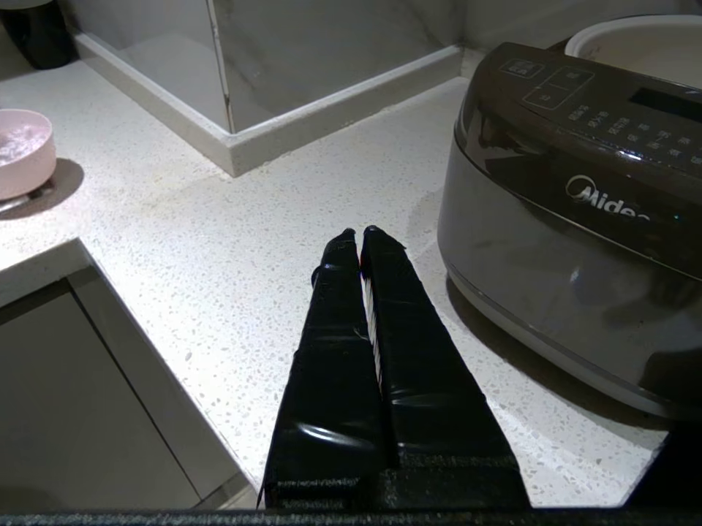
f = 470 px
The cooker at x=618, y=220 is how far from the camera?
about 225 millimeters
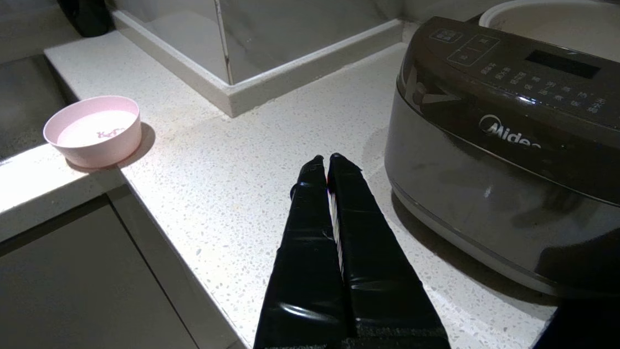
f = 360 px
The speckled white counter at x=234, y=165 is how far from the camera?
about 459 millimeters
